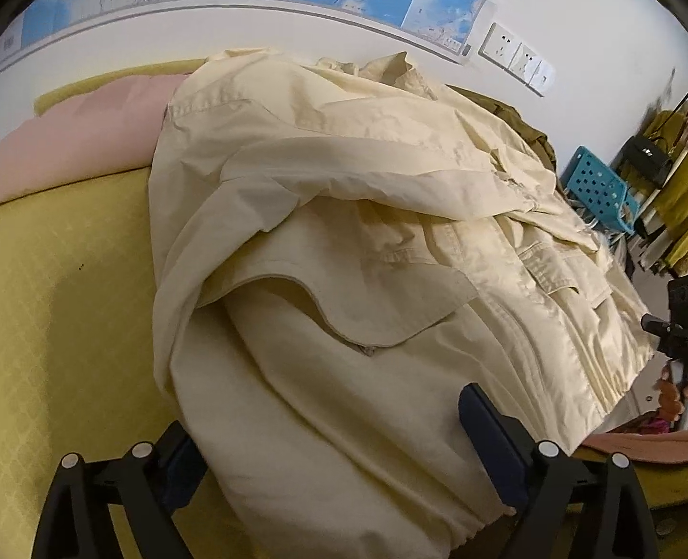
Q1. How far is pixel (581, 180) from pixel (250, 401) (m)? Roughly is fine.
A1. 1.07 m

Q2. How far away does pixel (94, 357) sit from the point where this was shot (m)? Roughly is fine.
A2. 0.10 m

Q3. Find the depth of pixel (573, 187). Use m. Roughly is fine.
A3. 0.72 m

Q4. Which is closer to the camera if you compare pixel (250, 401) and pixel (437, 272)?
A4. pixel (250, 401)

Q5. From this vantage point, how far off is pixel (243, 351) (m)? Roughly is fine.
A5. 0.10 m

